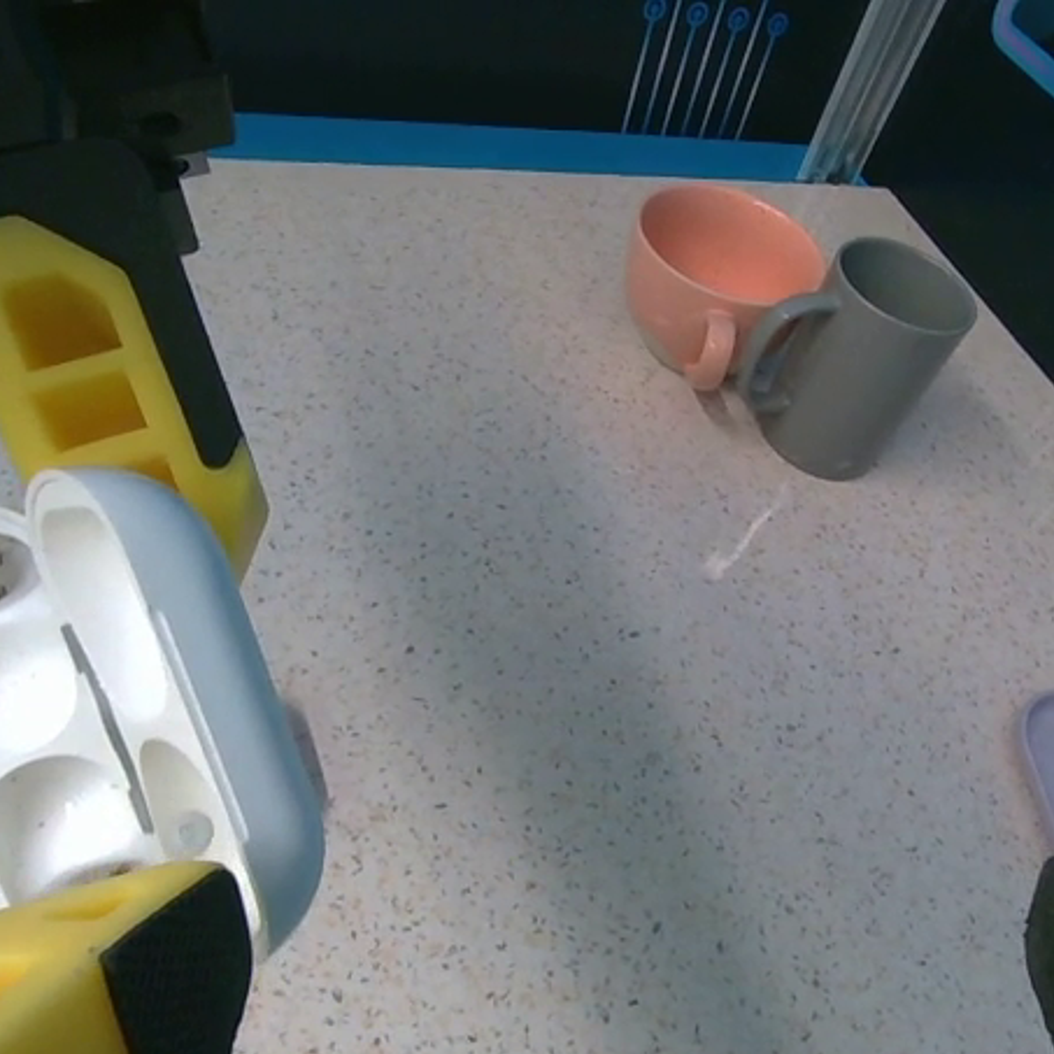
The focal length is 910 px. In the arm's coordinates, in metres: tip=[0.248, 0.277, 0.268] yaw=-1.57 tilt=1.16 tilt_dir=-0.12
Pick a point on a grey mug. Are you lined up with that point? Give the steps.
Grey mug: pixel (878, 350)
Where the gripper would land, going straight down: below the picture
Gap right in the picture ≈ 0.175 m
Gap up in the picture ≈ 0.348 m
Picture right, in the arm's axes = (cos(yaw), sin(yaw)) = (cos(-1.57), sin(-1.57)) = (0.001, -1.000)
Picture up, in the arm's axes = (-sin(yaw), cos(yaw)) = (1.000, 0.001)
Move = gap right * picture right + gap up * picture up = 0.175 * (0.001, -1.000) + 0.348 * (1.000, 0.001) = (0.348, -0.175) m
Goal = tip + move = (0.248, 0.277) + (0.348, -0.175) = (0.596, 0.102) m
Length of the move = sqrt(0.348^2 + (-0.175)^2) = 0.390 m
Lined up (within 0.02 m)? 0.390 >= 0.02, so no
